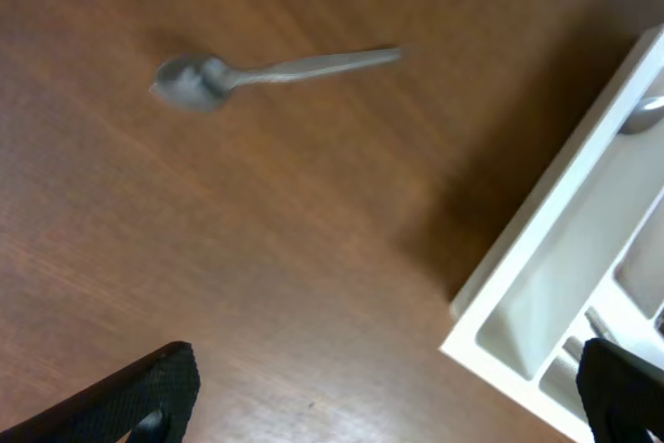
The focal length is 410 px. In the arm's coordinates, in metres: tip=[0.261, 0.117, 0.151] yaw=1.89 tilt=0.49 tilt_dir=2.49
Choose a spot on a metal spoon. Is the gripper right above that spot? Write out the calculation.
Metal spoon: at (654, 105)
Spot straight below the gripper: (278, 226)
Gap right in the image ≈ 0.294 m
Gap up in the image ≈ 0.082 m
Image right, in the arm's axes = (cos(yaw), sin(yaw)) = (cos(1.89), sin(1.89)) = (-0.314, 0.949)
Image up, in the arm's axes = (-sin(yaw), cos(yaw)) = (-0.949, -0.314)
Move = gap right × image right + gap up × image up = 0.294 × (-0.314, 0.949) + 0.082 × (-0.949, -0.314) = (-0.170, 0.253) m
Target = tip + move = (0.261, 0.117) + (-0.170, 0.253) = (0.091, 0.370) m
Distance to move = √((-0.170)² + 0.253²) = 0.305 m
Lined up (within 0.02 m)? 0.305 ≥ 0.02, so no
